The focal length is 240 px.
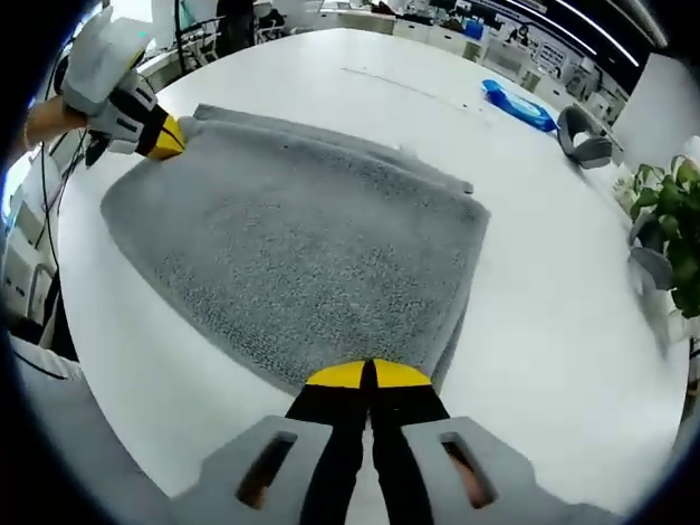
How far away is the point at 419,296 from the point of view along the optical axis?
0.128 meters

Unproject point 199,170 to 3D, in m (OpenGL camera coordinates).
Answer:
(-0.140, 0.083, -0.173)

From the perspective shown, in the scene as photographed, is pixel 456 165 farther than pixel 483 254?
Yes

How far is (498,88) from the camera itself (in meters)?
0.308

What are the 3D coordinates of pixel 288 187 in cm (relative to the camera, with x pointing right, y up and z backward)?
(-4.5, 5.4, -16.1)

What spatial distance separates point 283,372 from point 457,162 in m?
0.238

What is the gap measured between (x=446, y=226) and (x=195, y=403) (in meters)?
0.201

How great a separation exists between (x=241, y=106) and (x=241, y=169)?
16.4 cm

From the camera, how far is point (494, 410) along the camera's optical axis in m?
0.110

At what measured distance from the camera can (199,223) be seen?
0.146 metres

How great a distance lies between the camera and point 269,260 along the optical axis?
0.445 feet

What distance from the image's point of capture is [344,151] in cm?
17.4

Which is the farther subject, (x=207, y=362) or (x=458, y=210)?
(x=458, y=210)

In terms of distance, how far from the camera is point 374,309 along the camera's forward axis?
125 mm

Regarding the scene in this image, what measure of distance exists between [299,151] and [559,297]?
0.861 feet

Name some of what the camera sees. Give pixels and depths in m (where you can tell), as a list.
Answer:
- blue packet [517,102]: 0.306 m
- towel [305,253]: 0.138 m
- table [550,320]: 0.138 m
- green plant [673,236]

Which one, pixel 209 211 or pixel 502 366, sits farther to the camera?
pixel 209 211

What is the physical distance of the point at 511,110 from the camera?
30.7cm
